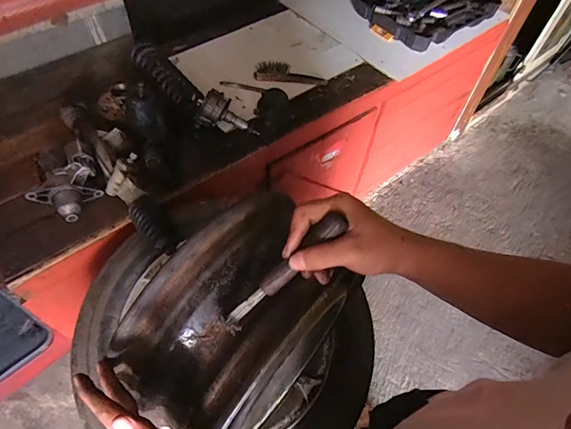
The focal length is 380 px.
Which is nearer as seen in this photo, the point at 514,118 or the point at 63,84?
the point at 63,84

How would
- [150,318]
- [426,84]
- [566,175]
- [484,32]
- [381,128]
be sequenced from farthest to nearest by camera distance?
[566,175], [381,128], [426,84], [484,32], [150,318]

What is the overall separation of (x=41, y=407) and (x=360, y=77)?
1486mm

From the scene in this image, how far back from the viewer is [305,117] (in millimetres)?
1033

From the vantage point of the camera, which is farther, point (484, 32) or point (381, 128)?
point (381, 128)

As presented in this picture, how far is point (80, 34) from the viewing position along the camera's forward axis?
107.2cm

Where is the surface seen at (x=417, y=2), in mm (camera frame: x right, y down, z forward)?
(443, -710, 1258)

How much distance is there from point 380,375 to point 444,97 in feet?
3.721

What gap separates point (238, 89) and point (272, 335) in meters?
0.846

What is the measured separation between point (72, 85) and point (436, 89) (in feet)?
4.218

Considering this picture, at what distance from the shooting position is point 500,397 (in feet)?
0.984

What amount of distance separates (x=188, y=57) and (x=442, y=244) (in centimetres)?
92.2

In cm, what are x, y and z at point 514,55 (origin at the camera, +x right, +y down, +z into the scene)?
(113.8, -79.3, 186.6)

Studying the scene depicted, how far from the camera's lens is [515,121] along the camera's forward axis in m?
1.996

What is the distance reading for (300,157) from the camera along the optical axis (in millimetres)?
1113

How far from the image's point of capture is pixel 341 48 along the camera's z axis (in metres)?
1.165

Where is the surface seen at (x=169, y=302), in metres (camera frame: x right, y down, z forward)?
(-0.124, 0.094, 0.401)

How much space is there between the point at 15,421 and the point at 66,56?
1181mm

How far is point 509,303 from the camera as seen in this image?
0.370 m

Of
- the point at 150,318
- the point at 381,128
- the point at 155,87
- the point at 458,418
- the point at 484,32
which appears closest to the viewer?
the point at 458,418

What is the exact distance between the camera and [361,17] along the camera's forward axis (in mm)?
1278

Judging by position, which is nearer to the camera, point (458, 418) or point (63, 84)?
point (458, 418)

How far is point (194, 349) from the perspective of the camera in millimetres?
399
